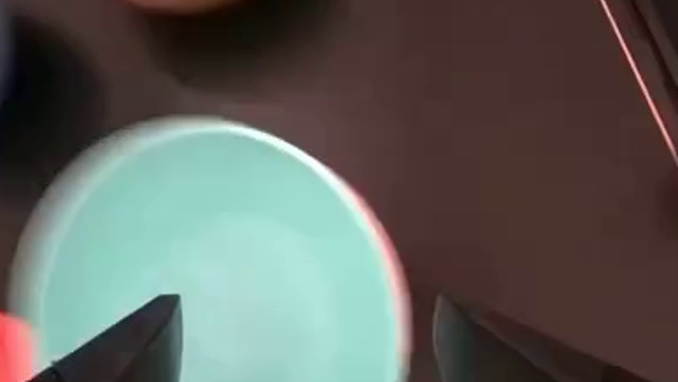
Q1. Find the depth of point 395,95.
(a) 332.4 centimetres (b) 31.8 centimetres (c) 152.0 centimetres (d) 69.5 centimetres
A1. (b)

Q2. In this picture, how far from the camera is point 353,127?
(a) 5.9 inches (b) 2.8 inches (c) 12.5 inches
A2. (c)

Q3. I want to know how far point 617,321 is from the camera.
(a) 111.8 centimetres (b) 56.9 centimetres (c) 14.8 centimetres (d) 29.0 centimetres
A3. (d)

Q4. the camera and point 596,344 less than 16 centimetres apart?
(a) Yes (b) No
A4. (b)

